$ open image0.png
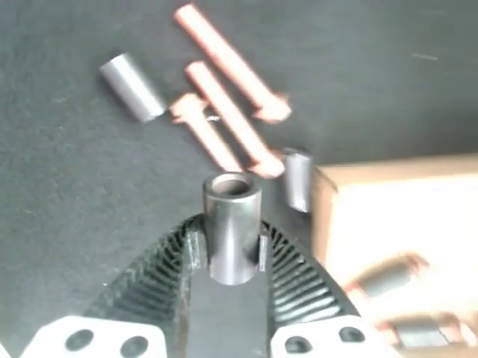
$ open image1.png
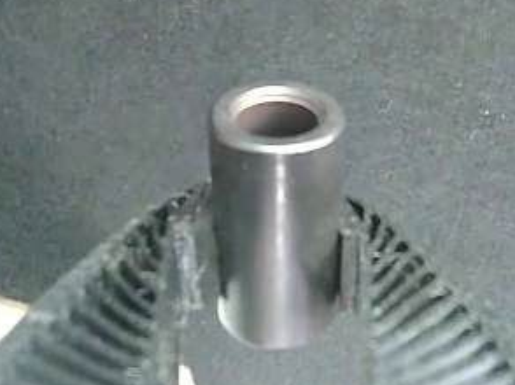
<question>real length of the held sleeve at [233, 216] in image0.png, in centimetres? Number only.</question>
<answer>4.1</answer>
